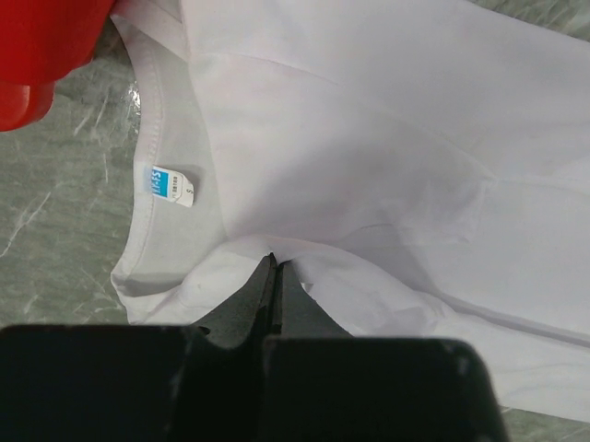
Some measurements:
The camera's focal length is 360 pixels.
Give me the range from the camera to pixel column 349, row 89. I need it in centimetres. about 19.8 centimetres
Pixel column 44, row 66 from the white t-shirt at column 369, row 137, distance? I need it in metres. about 0.157 metres
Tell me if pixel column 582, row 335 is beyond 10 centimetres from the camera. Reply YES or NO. YES
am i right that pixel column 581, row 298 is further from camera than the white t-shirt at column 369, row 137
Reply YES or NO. YES
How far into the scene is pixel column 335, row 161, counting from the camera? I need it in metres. about 0.220 metres
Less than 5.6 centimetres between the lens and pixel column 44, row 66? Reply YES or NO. NO
